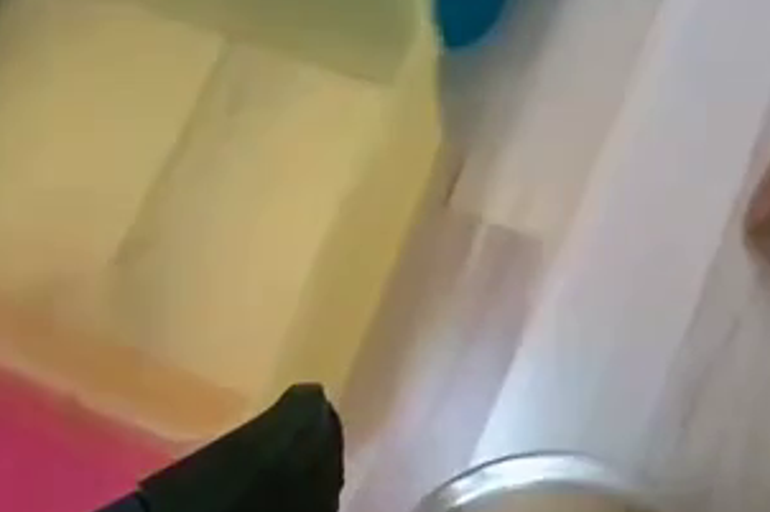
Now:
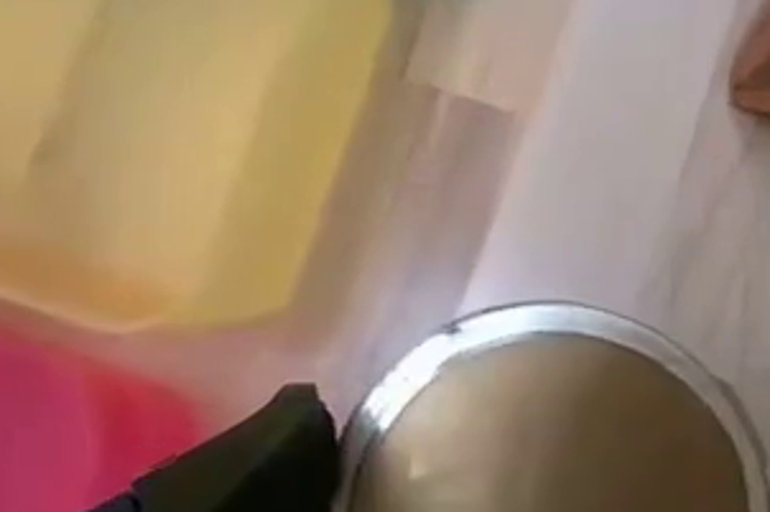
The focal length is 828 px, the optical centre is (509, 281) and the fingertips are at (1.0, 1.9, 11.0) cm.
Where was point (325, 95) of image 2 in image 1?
[379, 224]
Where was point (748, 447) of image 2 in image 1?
out of view
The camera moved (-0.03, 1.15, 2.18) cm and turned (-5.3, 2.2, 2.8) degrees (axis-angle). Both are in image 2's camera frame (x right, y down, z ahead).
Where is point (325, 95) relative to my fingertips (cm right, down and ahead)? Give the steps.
Match in image 1: (379, 224)
Lens distortion: small
With the camera's turn undone = (379, 224) rotated by (5.3, -2.2, -2.8) degrees = (340, 153)
Disparity in y = 153 - 95 = 58 px
Pixels from centre = 153 - 281 = -128 px
Depth = (focal length × move down - pixels from centre × move ahead) / disparity = (828 × 1.15 - (-128) × 2.18) / 58 = (952.2 - (-279.04)) / 58 = 1231.24 / 58 = 21.2 cm
Right of the camera = (x - centre x) × depth / focal length = (325 - 509) × 21.2 / 828 = -4.7 cm
Down from the camera = (y - centre y) × depth / focal length = (95 - 281) × 21.2 / 828 = -4.8 cm
From the fingertips = (right, down, depth) - fingertips = (-4.7, -4.8, 21.2) - (1.0, 1.9, 11.0) = (-5.7, -6.7, 10.2) cm
Is that point where the fingertips would close? no
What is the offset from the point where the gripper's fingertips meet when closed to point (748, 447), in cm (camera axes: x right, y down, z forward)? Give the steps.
Match in image 1: out of view, so can't triangulate
Depth by eye ≈ 10.9 cm
Right of the camera = (x - centre x) × depth / focal length = (748 - 509) × 10.9 / 828 = 3.1 cm
Down from the camera = (y - centre y) × depth / focal length = (447 - 281) × 10.9 / 828 = 2.2 cm
From the fingertips = (right, down, depth) - fingertips = (3.1, 2.2, 10.9) - (1.0, 1.9, 11.0) = (2.1, 0.3, -0.1) cm
Is that point where the fingertips would close? maybe
